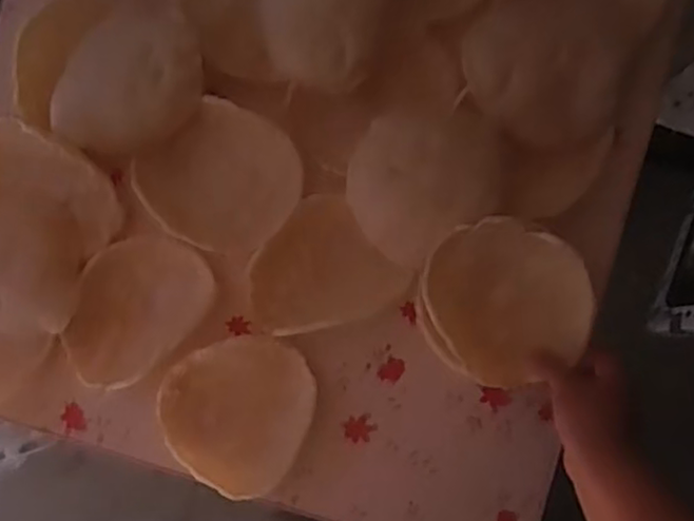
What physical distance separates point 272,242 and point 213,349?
104mm

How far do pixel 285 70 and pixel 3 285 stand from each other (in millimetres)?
298

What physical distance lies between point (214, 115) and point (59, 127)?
5.08 inches

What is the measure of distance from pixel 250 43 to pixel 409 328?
0.286m

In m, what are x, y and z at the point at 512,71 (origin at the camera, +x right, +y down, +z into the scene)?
(0.132, -0.151, 0.578)

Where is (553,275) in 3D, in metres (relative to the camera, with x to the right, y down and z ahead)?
(0.161, 0.012, 0.562)

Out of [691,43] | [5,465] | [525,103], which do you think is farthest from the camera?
[5,465]

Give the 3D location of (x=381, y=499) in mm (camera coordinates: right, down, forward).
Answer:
(29, 207, 614)

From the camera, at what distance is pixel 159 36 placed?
591 millimetres

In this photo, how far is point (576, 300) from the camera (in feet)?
1.816

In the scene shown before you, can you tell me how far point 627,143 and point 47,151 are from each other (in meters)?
0.483

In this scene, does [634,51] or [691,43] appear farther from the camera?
[691,43]

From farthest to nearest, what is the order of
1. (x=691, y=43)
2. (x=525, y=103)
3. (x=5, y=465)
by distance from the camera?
(x=5, y=465), (x=691, y=43), (x=525, y=103)

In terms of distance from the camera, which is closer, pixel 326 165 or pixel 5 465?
pixel 326 165

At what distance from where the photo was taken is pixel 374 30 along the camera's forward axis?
0.579 metres

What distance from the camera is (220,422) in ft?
1.995

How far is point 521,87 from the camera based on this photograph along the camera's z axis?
582mm

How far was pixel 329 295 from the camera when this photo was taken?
2.022 feet

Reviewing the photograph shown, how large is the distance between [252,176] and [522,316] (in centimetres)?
25.1

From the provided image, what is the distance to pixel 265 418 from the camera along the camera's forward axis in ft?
1.970

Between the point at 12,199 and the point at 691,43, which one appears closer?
the point at 12,199

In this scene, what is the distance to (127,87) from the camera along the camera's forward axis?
0.574 meters

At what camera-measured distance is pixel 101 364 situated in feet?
2.060
